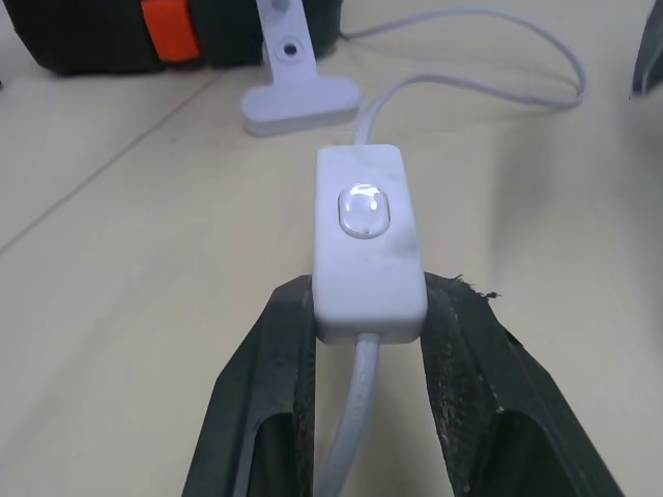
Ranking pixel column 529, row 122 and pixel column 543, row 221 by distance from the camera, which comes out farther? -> pixel column 529, row 122
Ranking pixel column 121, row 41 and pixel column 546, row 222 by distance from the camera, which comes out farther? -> pixel column 121, row 41
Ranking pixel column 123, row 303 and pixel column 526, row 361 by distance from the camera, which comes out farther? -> pixel column 123, row 303
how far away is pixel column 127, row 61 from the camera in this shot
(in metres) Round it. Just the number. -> 0.32
